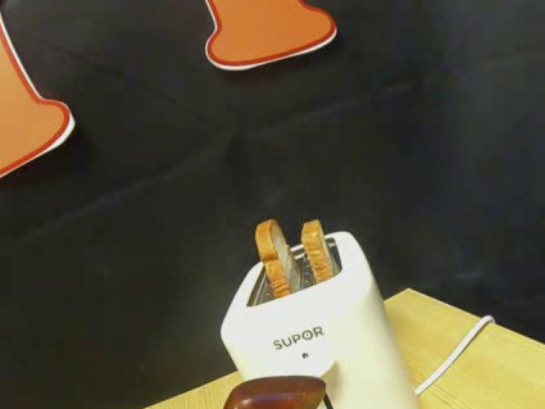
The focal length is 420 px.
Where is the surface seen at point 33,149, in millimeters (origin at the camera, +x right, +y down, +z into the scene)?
(-251, -78, 387)

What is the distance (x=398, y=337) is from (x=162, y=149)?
36.2cm

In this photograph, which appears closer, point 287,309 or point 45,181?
point 287,309

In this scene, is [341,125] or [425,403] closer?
[425,403]

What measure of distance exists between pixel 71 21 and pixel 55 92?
10.0 cm

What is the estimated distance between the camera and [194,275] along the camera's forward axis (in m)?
0.462

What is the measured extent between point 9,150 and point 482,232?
58.0cm

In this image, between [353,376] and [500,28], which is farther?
[500,28]

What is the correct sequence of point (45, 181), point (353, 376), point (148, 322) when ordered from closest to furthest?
1. point (353, 376)
2. point (45, 181)
3. point (148, 322)

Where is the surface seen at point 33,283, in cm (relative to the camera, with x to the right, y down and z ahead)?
(-27.6, 9.5, 41.0)

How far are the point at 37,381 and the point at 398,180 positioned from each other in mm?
560

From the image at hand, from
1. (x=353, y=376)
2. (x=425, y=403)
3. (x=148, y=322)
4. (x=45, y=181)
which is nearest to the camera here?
(x=353, y=376)

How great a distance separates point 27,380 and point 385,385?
453 mm

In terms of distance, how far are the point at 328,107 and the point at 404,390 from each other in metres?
0.347

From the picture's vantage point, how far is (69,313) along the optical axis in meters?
0.429

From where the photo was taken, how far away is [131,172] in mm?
423

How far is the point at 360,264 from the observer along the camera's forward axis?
1.014 ft

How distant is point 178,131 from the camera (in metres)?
0.429

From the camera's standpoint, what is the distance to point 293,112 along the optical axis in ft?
1.502

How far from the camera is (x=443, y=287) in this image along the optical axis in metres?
0.537

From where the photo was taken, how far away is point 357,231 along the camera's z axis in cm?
50.7

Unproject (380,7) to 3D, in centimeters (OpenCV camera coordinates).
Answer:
(14.2, -29.4, 46.3)

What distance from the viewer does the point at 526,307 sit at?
46.7 cm
